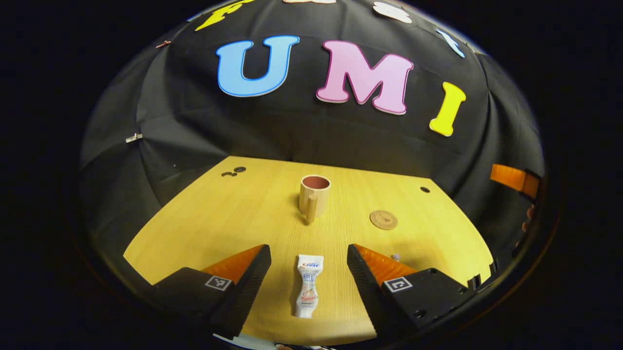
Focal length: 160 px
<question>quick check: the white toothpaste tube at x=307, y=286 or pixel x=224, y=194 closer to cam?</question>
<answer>white toothpaste tube at x=307, y=286</answer>
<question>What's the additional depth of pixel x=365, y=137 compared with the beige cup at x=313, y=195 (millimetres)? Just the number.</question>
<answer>236</answer>
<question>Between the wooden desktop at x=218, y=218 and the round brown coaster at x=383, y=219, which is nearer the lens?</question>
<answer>wooden desktop</answer>
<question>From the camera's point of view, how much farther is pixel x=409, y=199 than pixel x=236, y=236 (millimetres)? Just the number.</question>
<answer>200</answer>
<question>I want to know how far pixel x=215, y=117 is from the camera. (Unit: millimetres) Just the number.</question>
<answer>559</answer>
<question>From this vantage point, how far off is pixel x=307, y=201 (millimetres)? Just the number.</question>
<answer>350</answer>
